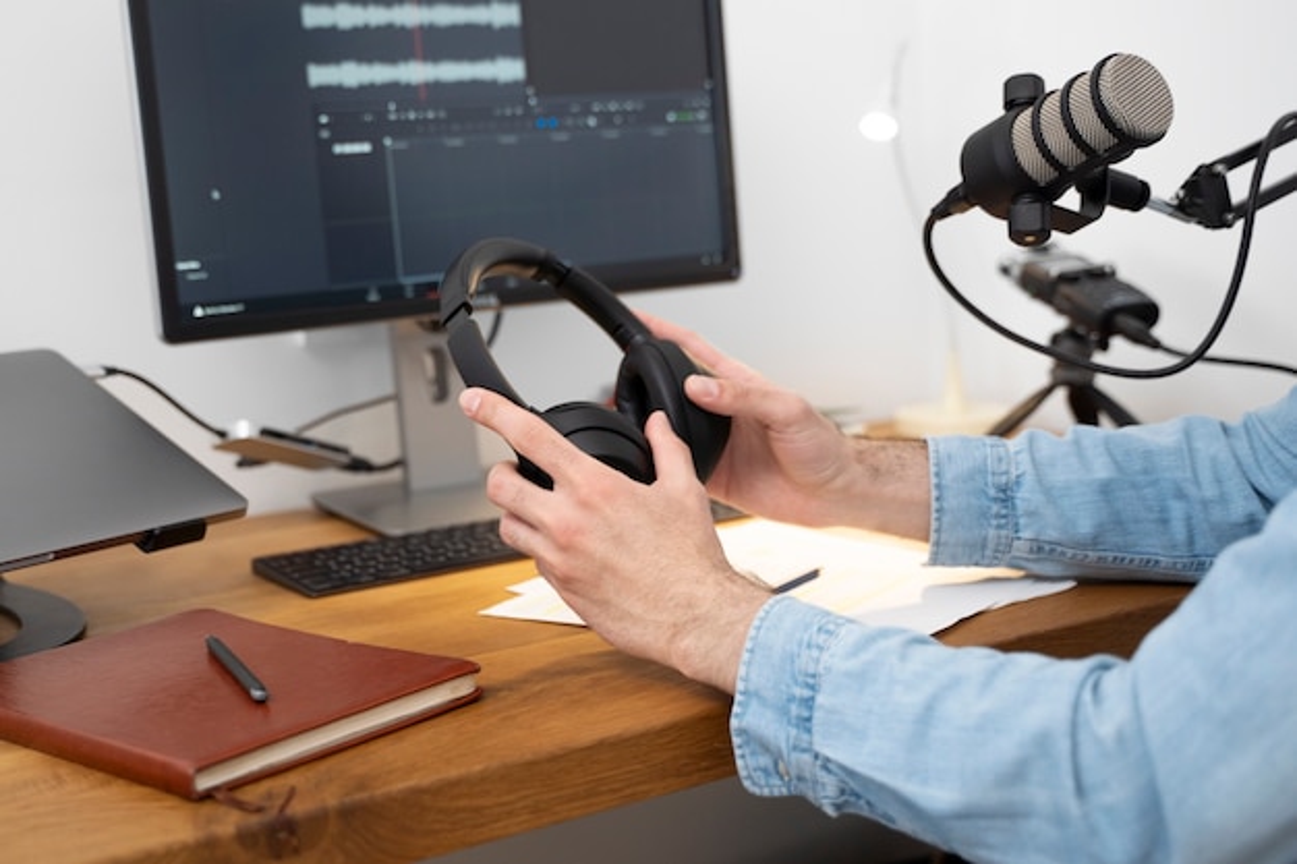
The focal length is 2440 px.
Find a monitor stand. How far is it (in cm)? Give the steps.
Location: (423, 446)
Edge pixels: (413, 531), (436, 326)
Span in pixels = √((436 - 413)² + (531 - 326)²) = 206 px
Physical span ≈ 17.1 cm
Distance from the camera = focal length · physical span / span in pixels = 2440 · 17.1 / 206 = 202.5 cm
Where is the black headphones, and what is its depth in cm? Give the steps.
Location: (635, 373)
Edge pixels: (452, 264), (715, 463)
Span in pixels = √((715 - 452)² + (463 - 264)²) = 330 px
Physical span ≈ 21.4 cm
Distance from the camera = focal length · physical span / span in pixels = 2440 · 21.4 / 330 = 158.2 cm
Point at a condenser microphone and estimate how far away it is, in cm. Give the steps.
Location: (1063, 148)
Edge pixels: (935, 216), (1165, 83)
Span in pixels = √((1165 - 935)² + (216 - 83)²) = 266 px
Physical span ≈ 16.7 cm
Distance from the camera = focal length · physical span / span in pixels = 2440 · 16.7 / 266 = 153.2 cm
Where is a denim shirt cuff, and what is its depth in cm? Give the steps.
Location: (780, 697)
Edge pixels: (763, 794), (794, 599)
Span in pixels = √((794 - 763)² + (794 - 599)²) = 197 px
Physical span ≈ 11.3 cm
Distance from the camera = focal length · physical span / span in pixels = 2440 · 11.3 / 197 = 140.0 cm
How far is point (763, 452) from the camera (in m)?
1.711
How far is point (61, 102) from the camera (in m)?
1.933
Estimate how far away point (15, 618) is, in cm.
167.3
